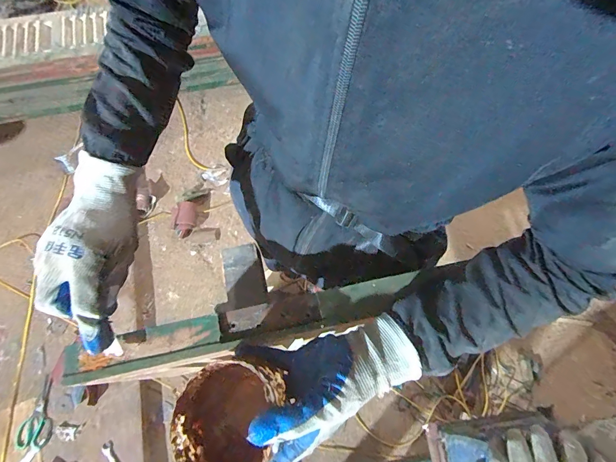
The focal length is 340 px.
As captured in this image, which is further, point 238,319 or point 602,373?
point 602,373

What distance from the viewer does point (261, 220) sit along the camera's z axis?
0.440 meters

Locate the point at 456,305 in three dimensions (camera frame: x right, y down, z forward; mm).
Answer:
(130, 66, 297)

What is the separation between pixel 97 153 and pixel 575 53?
0.364m

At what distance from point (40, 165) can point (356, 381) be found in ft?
6.243

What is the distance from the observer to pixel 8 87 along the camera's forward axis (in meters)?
1.410

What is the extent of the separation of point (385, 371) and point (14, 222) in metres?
1.854

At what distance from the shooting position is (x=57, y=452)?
1155mm

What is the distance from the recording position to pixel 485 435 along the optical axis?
45.0 cm

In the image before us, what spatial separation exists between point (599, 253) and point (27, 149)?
83.69 inches

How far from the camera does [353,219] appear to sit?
1.225 feet

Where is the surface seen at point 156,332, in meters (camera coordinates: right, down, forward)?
(-0.147, 0.098, 0.329)

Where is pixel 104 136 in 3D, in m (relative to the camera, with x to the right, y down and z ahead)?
(-0.195, -0.090, 0.325)

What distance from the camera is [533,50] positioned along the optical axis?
16.1cm

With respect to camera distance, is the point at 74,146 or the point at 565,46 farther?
the point at 74,146

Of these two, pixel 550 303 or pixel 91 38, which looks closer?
pixel 550 303

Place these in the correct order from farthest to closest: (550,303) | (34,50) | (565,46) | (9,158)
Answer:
(9,158) → (34,50) → (550,303) → (565,46)

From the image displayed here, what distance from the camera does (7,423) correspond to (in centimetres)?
120.2

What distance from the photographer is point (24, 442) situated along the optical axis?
3.841 feet

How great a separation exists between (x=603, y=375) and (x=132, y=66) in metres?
1.645

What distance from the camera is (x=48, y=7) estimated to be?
1.929 metres

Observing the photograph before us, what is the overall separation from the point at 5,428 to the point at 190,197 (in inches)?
41.36

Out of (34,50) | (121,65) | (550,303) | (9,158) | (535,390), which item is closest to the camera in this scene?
(550,303)
